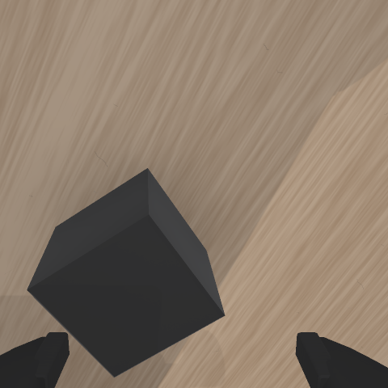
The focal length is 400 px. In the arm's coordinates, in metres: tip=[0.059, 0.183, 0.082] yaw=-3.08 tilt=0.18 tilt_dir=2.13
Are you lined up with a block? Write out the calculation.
Block: at (128, 276)
Going straight down, the gripper lands at: (174, 282)
Error right in the image ≈ -0.018 m
Error up in the image ≈ 0.004 m
Image right, in the arm's axes = (cos(yaw), sin(yaw)) = (cos(-3.08), sin(-3.08)) = (-0.998, -0.062)
Image up, in the arm's axes = (-sin(yaw), cos(yaw)) = (0.062, -0.998)
Move = error right * image right + error up * image up = -0.018 * (-0.998, -0.062) + 0.004 * (0.062, -0.998) = (0.018, -0.003) m
Target = tip + move = (0.059, 0.183) + (0.018, -0.003) = (0.077, 0.180) m
Length of the move = sqrt(0.018^2 + (-0.003)^2) = 0.018 m
Lined up (within 0.02 m)? 0.018 < 0.02, so yes
